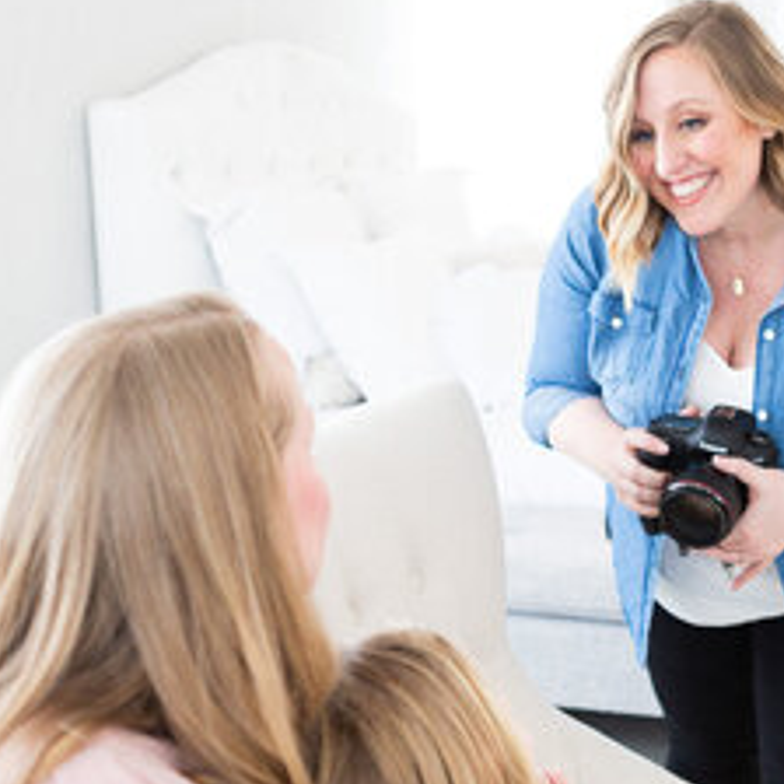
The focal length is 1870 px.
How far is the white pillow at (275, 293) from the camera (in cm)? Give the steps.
Opposite edges: (302, 184), (302, 372)
True size ≈ 34.8 cm
Size in the image = 372 - 184 = 188 px
Distance from the camera = focal length × true size / size in the image = 1870 × 34.8 / 188 = 346.1 cm
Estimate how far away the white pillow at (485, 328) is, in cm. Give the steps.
Opposite edges: (497, 261), (482, 414)
True size ≈ 28.5 cm
Size in the image = √((497 - 482)² + (414 - 261)²) = 154 px
Distance from the camera = focal length × true size / size in the image = 1870 × 28.5 / 154 = 346.1 cm
